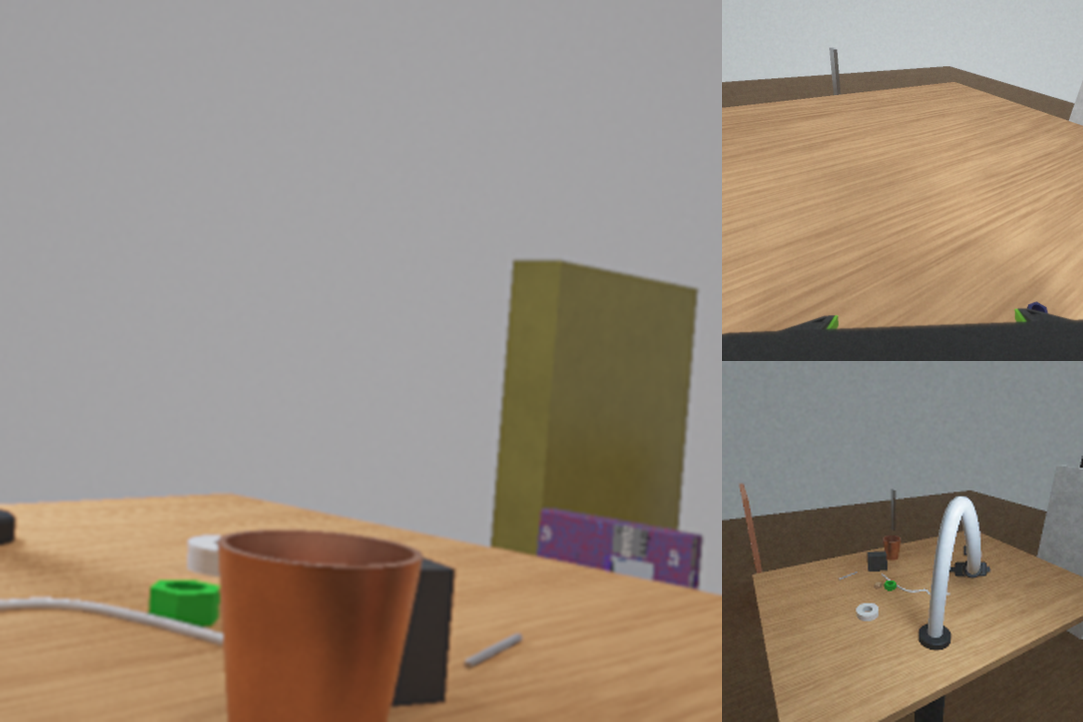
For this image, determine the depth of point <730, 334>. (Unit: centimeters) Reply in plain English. Point <730, 334> lies at roughly 6.8 centimeters from the camera.
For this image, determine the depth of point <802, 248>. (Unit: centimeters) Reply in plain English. Point <802, 248> lies at roughly 19.3 centimeters from the camera.
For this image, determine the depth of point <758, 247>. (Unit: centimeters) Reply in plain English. Point <758, 247> lies at roughly 19.3 centimeters from the camera.
